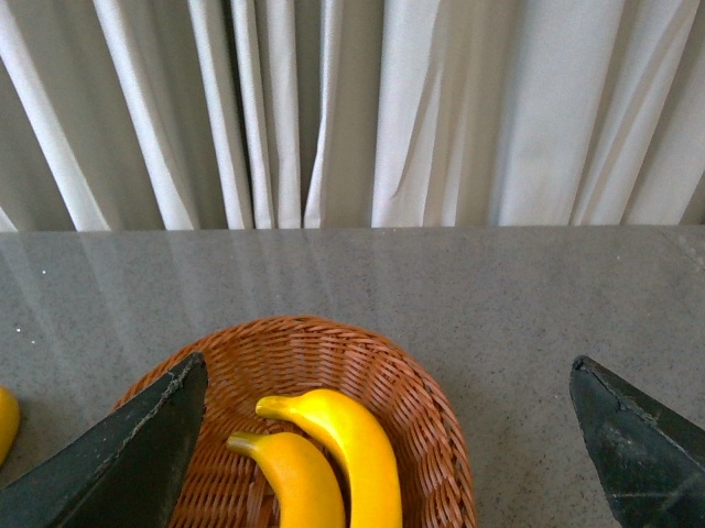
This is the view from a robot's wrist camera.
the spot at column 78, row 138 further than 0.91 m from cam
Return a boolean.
False
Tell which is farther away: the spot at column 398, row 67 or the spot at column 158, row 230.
spot at column 158, row 230
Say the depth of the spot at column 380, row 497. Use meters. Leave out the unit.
0.256
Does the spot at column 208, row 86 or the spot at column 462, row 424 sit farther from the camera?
spot at column 208, row 86
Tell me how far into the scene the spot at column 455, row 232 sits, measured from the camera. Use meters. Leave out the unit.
0.633
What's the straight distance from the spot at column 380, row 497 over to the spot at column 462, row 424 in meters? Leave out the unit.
0.128
